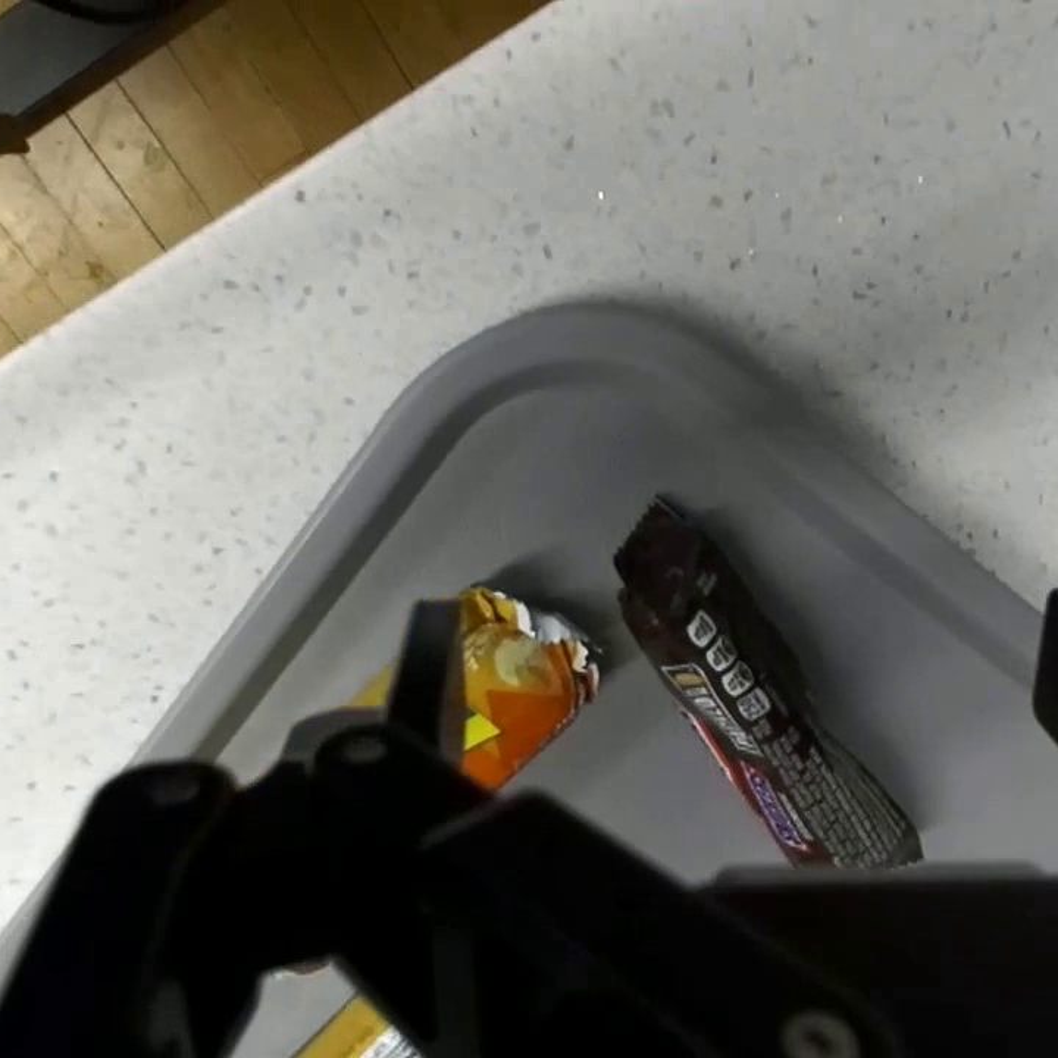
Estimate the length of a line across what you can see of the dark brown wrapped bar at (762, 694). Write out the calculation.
Real span ≈ 3.1 cm
Opposite edges: (701, 737), (799, 669)
Span in pixels = sqrt((799 - 701)^2 + (737 - 669)^2) = 119 px
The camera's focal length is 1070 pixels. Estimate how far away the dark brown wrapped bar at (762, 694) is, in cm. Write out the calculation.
Distance = focal length * real span / span in pixels = 1070 * 3.1 / 119 = 27.9 cm
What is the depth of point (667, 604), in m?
0.259
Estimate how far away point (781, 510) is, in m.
0.287
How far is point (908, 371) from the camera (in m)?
0.281
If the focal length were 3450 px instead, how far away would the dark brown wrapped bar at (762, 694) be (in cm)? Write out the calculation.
Distance = focal length * real span / span in pixels = 3450 * 3.1 / 119 = 89.9 cm
